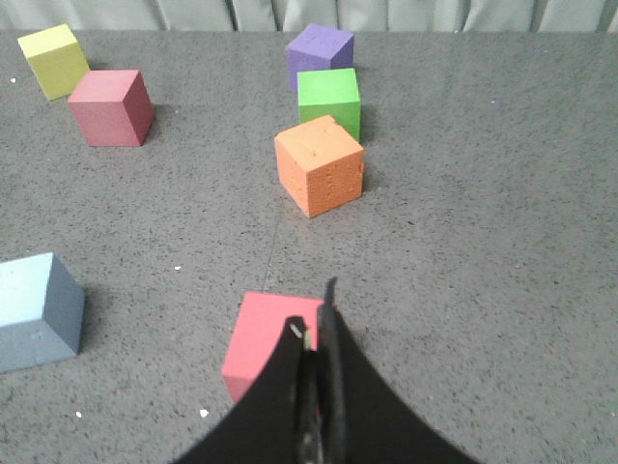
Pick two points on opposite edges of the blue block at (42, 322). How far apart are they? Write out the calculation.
Real size ≈ 8.2 cm
Edges: (42, 253), (42, 363)
Size in the image = 363 − 253 = 110 px
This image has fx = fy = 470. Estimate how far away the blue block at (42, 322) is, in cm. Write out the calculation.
Distance = focal length × real size / size in the image = 470 × 8.2 / 110 = 35.0 cm
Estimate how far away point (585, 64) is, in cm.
59.6
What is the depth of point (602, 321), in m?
0.363
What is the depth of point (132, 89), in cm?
51.4
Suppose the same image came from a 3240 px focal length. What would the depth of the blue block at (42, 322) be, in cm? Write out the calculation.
Distance = focal length × real size / size in the image = 3240 × 8.2 / 110 = 241.5 cm
